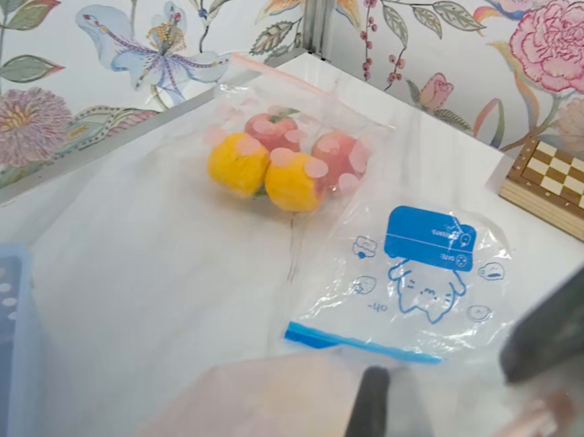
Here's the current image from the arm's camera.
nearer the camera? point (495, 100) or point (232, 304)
Point (232, 304)
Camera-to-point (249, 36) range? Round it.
73cm
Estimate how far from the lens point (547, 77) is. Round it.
59cm
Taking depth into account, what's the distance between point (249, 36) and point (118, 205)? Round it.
35cm
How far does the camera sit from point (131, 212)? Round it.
51cm
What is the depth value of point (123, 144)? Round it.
58cm
